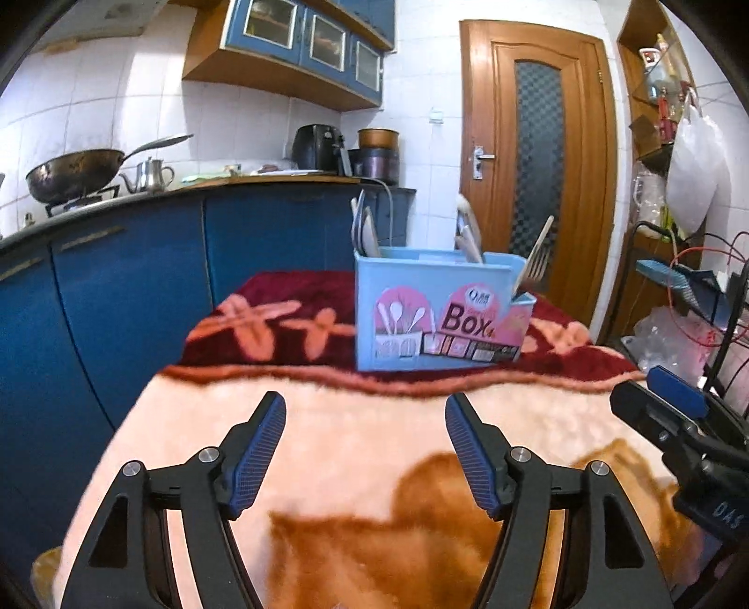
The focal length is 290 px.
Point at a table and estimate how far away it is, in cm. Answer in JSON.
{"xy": [328, 468], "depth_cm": 17.0}
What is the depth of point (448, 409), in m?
0.116
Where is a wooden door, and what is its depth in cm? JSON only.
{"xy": [539, 164], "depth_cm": 110.2}
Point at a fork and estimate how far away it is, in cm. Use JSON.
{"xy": [536, 262], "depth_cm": 22.5}
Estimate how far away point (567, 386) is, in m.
0.245
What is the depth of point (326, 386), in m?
0.247
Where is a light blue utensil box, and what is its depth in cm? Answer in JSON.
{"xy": [440, 314], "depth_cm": 25.6}
